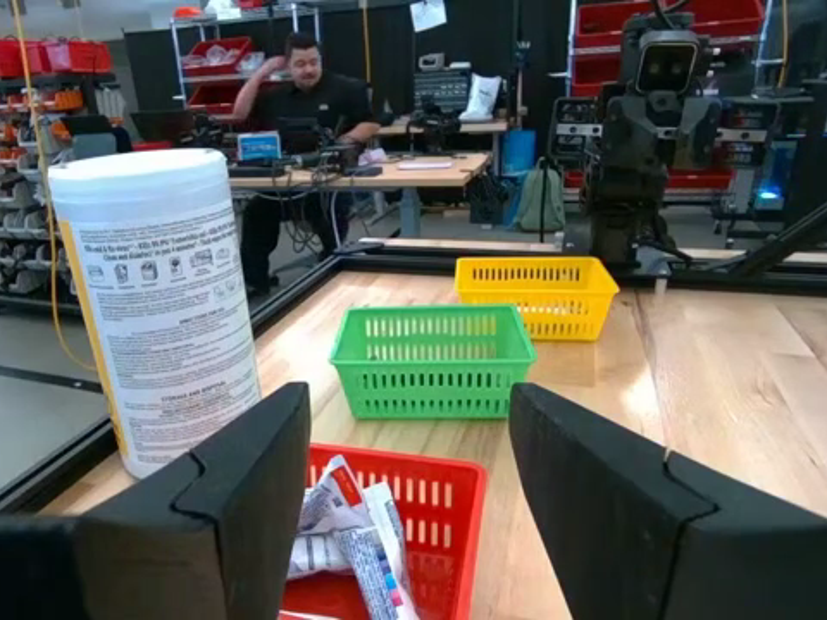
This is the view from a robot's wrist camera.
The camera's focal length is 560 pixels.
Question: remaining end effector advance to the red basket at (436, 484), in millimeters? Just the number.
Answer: 156

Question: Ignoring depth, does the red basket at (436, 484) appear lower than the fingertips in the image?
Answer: yes

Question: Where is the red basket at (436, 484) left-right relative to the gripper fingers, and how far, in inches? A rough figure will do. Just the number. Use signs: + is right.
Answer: 1

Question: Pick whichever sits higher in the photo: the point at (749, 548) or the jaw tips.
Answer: the jaw tips

